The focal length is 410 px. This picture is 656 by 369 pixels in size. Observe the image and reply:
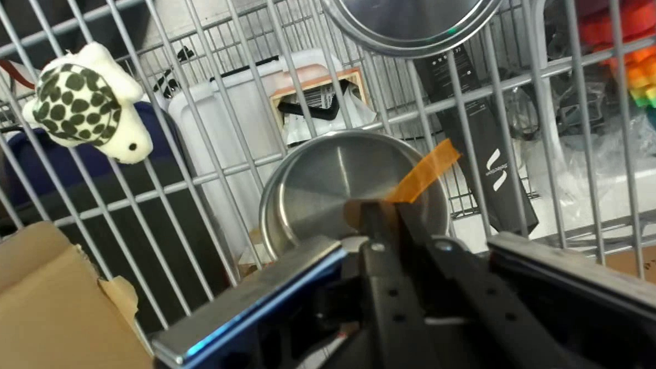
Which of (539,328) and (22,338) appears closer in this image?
(539,328)

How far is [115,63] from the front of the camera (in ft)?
0.692

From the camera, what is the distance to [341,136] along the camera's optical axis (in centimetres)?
22.3

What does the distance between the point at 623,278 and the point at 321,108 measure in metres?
0.507

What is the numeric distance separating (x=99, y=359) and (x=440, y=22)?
29.0 centimetres

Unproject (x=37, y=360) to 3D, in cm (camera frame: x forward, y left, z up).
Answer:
(22.9, 16.7, -10.1)

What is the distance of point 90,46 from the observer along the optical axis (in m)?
0.206

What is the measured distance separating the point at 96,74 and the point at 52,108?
0.029 meters

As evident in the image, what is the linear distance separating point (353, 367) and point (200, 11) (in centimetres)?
93.9

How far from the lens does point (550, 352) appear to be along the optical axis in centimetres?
7.9

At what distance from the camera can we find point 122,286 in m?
0.276

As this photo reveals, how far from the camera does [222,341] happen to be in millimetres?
90

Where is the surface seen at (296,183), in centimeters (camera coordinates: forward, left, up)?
(24.0, 1.9, 0.1)

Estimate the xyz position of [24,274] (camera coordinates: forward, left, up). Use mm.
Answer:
(235, 179, -53)

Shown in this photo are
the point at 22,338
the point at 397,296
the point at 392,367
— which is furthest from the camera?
the point at 22,338

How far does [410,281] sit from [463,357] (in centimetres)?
2.2

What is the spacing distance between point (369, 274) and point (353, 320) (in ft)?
0.077

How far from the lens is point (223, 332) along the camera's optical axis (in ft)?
0.297

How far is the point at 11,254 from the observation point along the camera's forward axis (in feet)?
0.750

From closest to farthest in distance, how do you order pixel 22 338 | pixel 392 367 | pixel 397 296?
pixel 392 367, pixel 397 296, pixel 22 338

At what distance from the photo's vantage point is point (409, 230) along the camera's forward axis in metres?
0.142

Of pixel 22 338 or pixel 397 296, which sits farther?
pixel 22 338

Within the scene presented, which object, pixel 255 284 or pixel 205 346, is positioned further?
pixel 255 284
